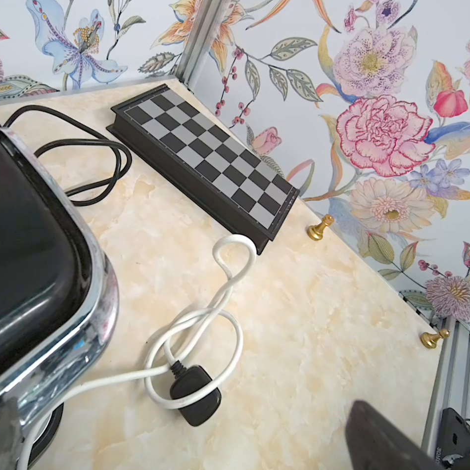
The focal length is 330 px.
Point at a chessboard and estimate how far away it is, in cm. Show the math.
Pixel: (175, 136)
Edge pixels: (131, 99), (281, 224)
Span in the image = sqrt((281 - 131)^2 + (224 - 99)^2) = 195 px
Real span: about 31.4 cm
Distance = focal length * real span / span in the image = 330 * 31.4 / 195 = 53.1 cm
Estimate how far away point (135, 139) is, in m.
0.529
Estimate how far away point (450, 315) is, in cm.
63.3
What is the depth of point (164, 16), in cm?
64.8
